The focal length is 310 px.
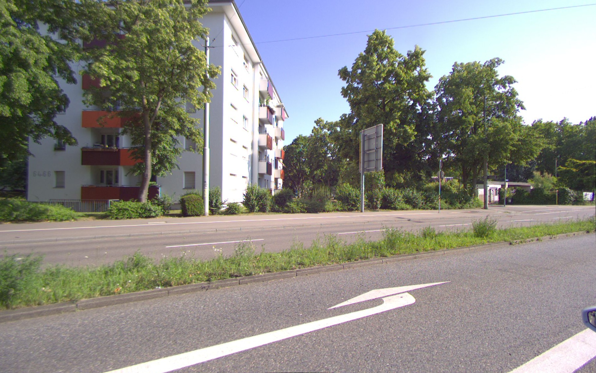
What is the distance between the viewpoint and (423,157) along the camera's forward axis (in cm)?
3246

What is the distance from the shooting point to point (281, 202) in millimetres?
21171

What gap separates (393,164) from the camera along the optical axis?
3112 cm

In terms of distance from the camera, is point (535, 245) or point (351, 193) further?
point (351, 193)

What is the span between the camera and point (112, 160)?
2202cm

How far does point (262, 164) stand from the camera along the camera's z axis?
101ft

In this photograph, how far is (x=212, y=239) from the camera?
363 inches

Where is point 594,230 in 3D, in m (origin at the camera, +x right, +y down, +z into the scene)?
(11.03, 1.50, 11.46)

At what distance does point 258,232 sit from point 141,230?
13.4 ft

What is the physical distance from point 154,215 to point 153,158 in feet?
9.75

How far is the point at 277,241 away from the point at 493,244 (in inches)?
233

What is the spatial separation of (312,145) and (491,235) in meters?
45.4

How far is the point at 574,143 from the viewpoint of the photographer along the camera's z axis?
74708mm

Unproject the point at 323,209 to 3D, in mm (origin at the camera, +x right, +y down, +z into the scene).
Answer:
(1565, 1385, 20863)

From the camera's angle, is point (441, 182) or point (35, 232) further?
point (441, 182)

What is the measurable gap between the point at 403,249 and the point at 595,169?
54151 mm

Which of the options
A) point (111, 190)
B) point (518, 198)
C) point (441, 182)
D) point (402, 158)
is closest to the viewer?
point (111, 190)

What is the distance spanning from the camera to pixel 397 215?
18342 millimetres

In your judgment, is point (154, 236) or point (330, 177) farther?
point (330, 177)

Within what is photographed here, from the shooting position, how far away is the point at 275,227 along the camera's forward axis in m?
12.5

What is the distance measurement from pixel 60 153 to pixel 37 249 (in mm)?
19238

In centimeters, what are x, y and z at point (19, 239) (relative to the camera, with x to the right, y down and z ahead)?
(-839, 145, 913)

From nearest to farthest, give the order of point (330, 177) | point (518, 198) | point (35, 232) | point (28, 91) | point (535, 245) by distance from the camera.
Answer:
point (535, 245)
point (35, 232)
point (28, 91)
point (518, 198)
point (330, 177)
